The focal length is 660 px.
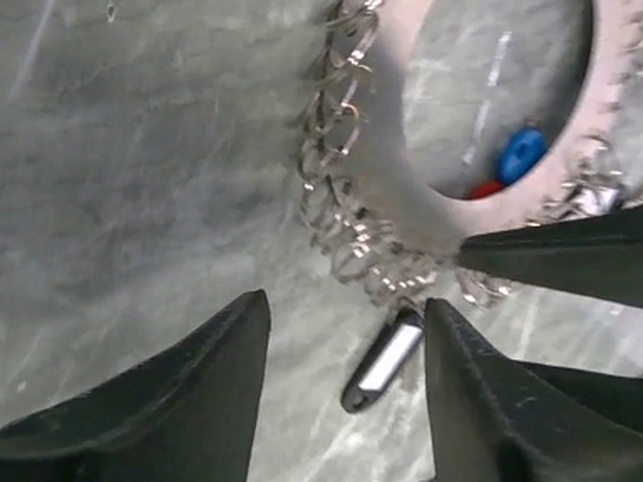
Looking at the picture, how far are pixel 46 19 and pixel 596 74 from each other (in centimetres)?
19.7

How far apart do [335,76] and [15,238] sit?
0.086 m

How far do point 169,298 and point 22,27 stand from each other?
77 mm

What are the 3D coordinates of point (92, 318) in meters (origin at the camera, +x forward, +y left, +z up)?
(0.166, 0.056, -0.019)

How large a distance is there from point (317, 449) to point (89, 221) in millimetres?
139

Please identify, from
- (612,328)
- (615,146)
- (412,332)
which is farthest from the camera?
(612,328)

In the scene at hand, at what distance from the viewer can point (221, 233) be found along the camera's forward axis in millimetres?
176

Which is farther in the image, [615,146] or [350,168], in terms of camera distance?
[615,146]

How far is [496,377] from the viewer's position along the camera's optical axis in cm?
9.5

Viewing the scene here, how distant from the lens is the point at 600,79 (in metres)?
0.246

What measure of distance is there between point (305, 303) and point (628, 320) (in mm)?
260

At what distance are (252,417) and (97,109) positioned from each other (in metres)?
0.072

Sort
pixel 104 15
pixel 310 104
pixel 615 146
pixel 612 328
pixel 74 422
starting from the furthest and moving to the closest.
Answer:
pixel 612 328 → pixel 615 146 → pixel 310 104 → pixel 104 15 → pixel 74 422

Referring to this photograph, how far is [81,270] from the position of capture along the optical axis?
15.7 cm

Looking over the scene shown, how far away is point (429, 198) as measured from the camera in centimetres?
21.9

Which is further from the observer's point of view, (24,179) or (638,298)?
(638,298)

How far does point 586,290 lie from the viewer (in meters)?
0.183

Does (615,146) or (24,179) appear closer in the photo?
(24,179)

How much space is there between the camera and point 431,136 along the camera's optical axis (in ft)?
0.674

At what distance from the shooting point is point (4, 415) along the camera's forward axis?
16.4 cm

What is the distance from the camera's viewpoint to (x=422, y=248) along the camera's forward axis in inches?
9.04

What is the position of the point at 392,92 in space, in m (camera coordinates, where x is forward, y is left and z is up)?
(0.187, -0.021, 0.043)

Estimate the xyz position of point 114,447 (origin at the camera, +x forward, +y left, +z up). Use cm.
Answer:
(6.7, 2.0, -2.1)
